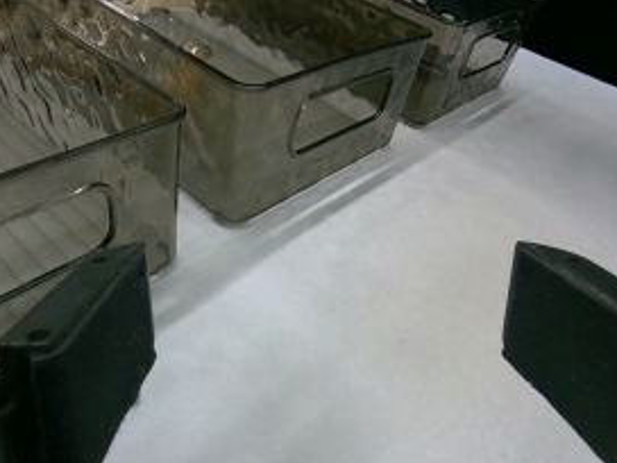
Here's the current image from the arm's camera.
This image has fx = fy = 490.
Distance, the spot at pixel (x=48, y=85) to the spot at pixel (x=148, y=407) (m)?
0.165
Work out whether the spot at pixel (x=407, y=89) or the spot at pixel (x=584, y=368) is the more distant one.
spot at pixel (x=407, y=89)
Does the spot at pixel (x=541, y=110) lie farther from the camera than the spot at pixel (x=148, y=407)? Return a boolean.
true
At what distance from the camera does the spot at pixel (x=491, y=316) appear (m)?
0.236
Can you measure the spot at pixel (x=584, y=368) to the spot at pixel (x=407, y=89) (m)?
0.247
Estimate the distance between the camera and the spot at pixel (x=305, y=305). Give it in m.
0.218
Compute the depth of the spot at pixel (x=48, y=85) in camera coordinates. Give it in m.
0.236
